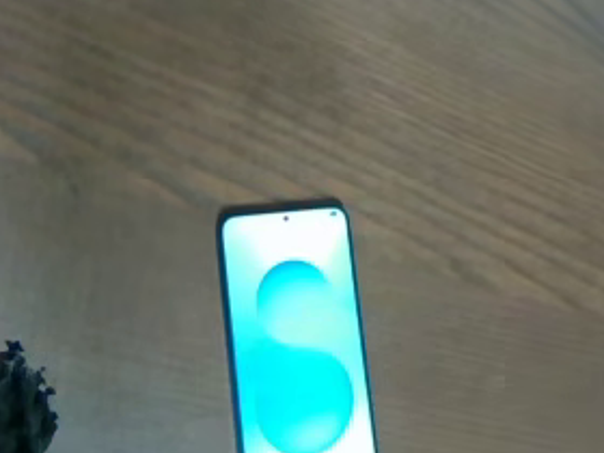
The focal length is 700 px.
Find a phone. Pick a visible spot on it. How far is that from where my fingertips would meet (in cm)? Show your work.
Where the fingertips would meet: at (365, 401), depth: about 9.5 cm
Phone: at (292, 307), depth: about 37.4 cm
Ahead = object depth - fingertip depth = 37.4 - 9.5 = 27.9 cm
Right of the fingertips: about -4.2 cm
Down from the fingertips: about 4.8 cm
Straight-line distance = sqrt(ahead^2 + right^2 + down^2) = sqrt(27.9^2 + (-4.2)^2 + 4.8^2) = 28.6 cm
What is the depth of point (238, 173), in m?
0.384
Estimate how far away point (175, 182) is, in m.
0.367
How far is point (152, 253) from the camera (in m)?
0.354
